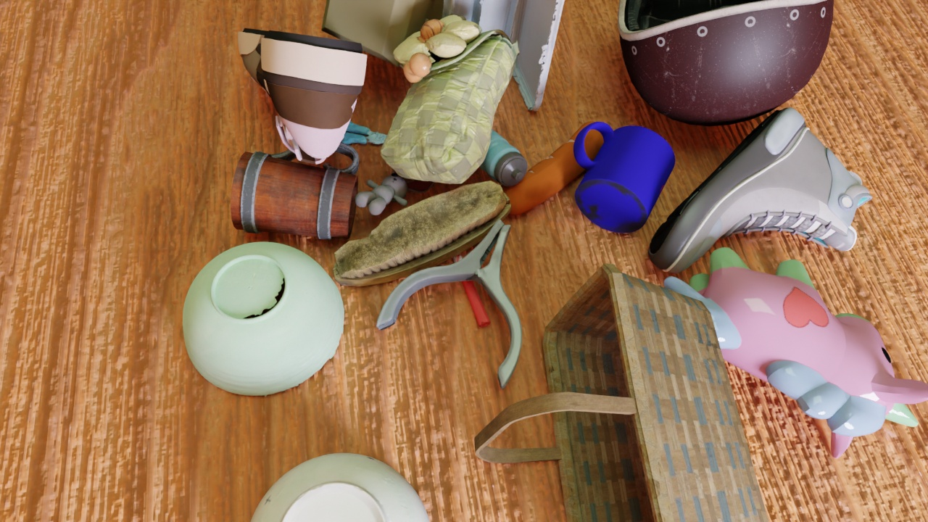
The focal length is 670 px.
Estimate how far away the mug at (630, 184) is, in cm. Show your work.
Edges: (625, 125), (625, 233)
Actual size parallel to the image plane ≈ 11.4 cm
Size in the image = 233 - 125 = 108 px
Distance from the camera = focal length × actual size / size in the image = 670 × 11.4 / 108 = 70.7 cm
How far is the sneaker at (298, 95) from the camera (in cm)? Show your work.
Edges: (300, 34), (300, 161)
Actual size parallel to the image plane ≈ 13.1 cm
Size in the image = 161 - 34 = 127 px
Distance from the camera = focal length × actual size / size in the image = 670 × 13.1 / 127 = 69.1 cm
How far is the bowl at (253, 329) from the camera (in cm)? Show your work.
Edges: (182, 318), (344, 318)
Actual size parallel to the image plane ≈ 14.8 cm
Size in the image = 344 - 182 = 162 px
Distance from the camera = focal length × actual size / size in the image = 670 × 14.8 / 162 = 61.2 cm
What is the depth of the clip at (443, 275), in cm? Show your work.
Edges: (377, 327), (509, 225)
Actual size parallel to the image plane ≈ 16.1 cm
Size in the image = √((509 - 377)² + (327 - 225)²) = 167 px
Distance from the camera = focal length × actual size / size in the image = 670 × 16.1 / 167 = 64.6 cm
